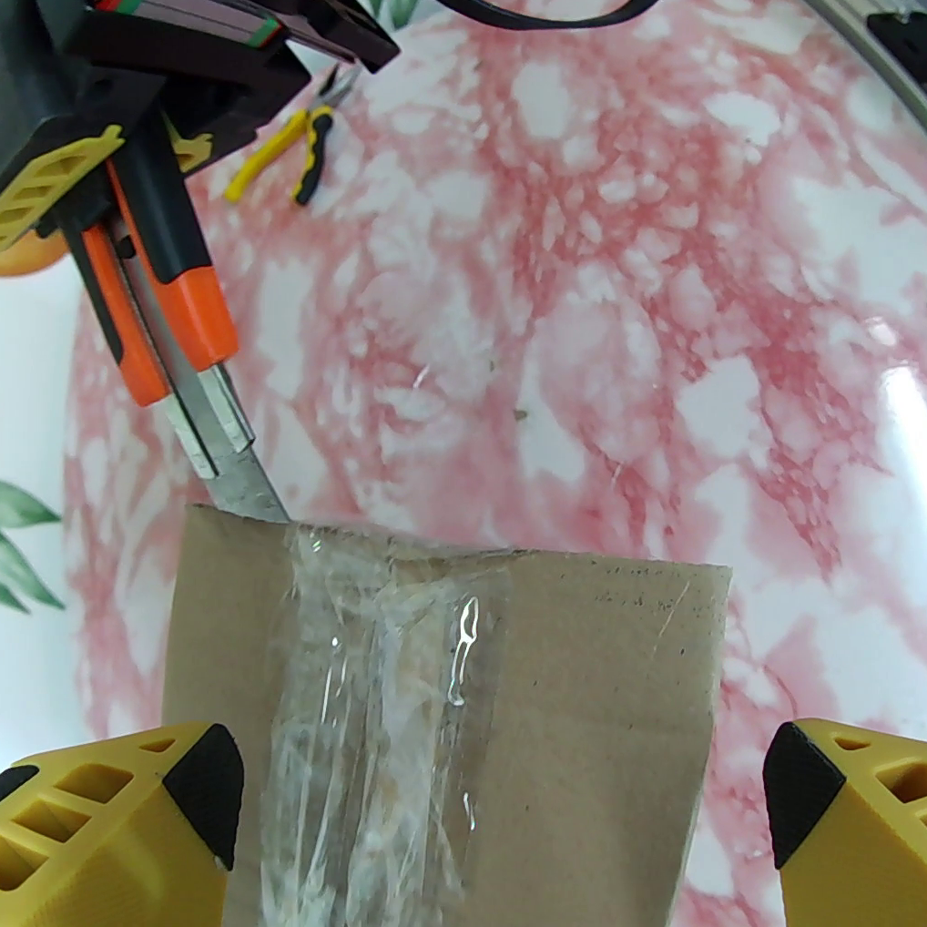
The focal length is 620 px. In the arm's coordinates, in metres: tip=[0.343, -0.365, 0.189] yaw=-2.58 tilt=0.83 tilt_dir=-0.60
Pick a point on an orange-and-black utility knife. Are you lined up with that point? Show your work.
Orange-and-black utility knife: at (178, 296)
Spot straight below the gripper: (634, 670)
Gap right in the image ≈ -0.048 m
Gap up in the image ≈ 0.079 m
Image right, in the arm's axes = (cos(yaw), sin(yaw)) = (cos(-2.58), sin(-2.58)) = (-0.846, -0.533)
Image up, in the arm's axes = (-sin(yaw), cos(yaw)) = (0.533, -0.846)
Move = gap right × image right + gap up × image up = -0.048 × (-0.846, -0.533) + 0.079 × (0.533, -0.846) = (0.083, -0.041) m
Goal = tip + move = (0.343, -0.365) + (0.083, -0.041) = (0.426, -0.406) m
Length of the move = √(0.083² + (-0.041)²) = 0.093 m
Lined up (within 0.02 m)? 0.093 ≥ 0.02, so no
